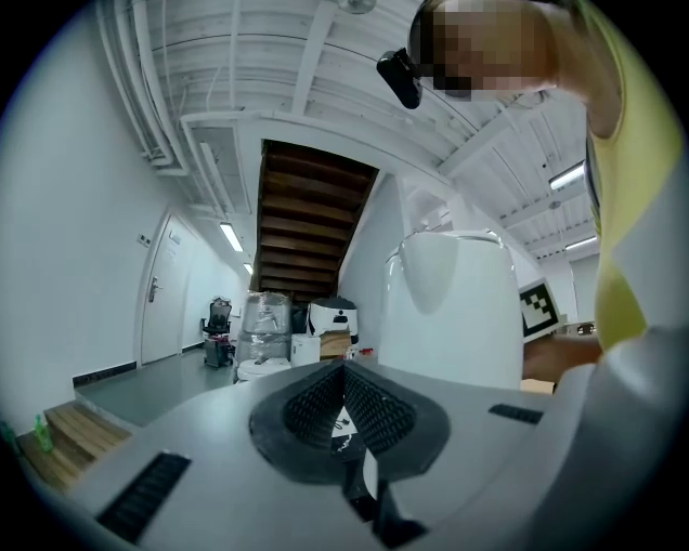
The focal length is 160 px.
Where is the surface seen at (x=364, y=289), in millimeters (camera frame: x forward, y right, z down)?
(2077, 257, 181)

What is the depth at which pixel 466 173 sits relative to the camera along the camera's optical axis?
166.7 centimetres

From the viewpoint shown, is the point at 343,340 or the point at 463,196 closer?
the point at 343,340

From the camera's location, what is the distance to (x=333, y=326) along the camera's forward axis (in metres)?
1.724

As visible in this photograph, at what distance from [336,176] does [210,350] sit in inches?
119.23

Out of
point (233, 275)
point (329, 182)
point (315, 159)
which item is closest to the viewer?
point (315, 159)

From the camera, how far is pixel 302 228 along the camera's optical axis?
6.929 ft

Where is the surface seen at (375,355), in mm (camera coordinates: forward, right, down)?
(1552, 316, 820)

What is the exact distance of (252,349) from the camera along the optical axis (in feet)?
4.790

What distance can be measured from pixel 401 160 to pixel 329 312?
5.884 ft

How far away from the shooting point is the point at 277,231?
2.120 metres

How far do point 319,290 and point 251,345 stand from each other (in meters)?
1.607

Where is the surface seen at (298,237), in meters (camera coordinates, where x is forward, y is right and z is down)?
(2.285, -0.667, -0.552)

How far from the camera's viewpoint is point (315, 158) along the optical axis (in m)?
1.582

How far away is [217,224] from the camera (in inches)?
111.25

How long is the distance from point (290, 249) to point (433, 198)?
2366 mm

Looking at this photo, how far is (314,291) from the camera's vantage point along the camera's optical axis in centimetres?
289.6

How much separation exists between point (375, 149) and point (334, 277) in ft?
6.589

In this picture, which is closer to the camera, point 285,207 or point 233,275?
point 285,207

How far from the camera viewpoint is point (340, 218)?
6.847 feet

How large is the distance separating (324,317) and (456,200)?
7.215 feet

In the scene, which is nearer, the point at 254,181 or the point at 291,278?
the point at 254,181

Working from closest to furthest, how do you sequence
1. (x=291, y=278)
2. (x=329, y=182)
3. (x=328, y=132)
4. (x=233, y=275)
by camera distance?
(x=328, y=132) < (x=329, y=182) < (x=291, y=278) < (x=233, y=275)
